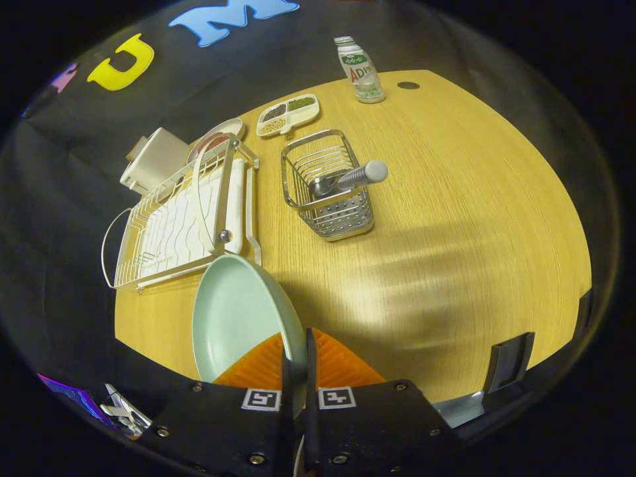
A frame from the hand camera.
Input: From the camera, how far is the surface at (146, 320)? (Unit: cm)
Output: ~35.7 centimetres.
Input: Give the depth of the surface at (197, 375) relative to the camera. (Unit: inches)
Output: ~9.5 inches.
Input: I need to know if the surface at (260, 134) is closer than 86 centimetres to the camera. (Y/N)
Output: Y.
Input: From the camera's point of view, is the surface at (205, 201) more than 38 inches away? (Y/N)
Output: N.
